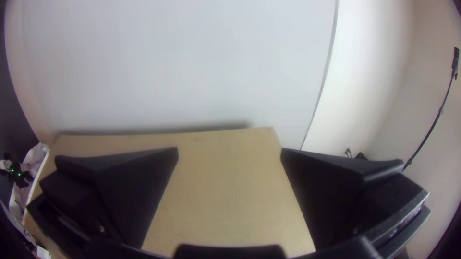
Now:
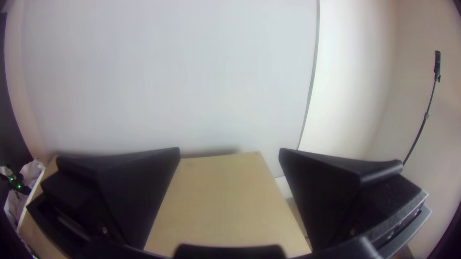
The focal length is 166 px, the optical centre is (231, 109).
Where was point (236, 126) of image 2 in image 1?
[247, 100]
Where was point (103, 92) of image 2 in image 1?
[106, 65]
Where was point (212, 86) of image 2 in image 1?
[224, 56]
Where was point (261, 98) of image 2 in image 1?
[275, 71]
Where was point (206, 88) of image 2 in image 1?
[217, 58]
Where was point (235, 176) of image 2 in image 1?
[244, 154]
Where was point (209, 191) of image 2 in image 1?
[217, 170]
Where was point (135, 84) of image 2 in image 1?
[140, 55]
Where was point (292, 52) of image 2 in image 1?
[310, 25]
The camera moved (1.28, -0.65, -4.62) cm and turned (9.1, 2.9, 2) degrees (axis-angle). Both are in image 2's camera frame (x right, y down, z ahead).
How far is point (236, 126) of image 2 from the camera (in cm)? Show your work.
In image 1: (247, 100)
Lens distortion: small
Without the rotation = (247, 100) rotated by (-9.1, -2.9, -2) degrees = (239, 126)
Shift in x = 239 - 236 = 3 px, too small to triangulate
Depth by eye ≈ 77.9 cm
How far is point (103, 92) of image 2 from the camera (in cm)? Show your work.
In image 1: (106, 65)
Lens distortion: too large to triangulate
Depth by eye ≈ 58.2 cm
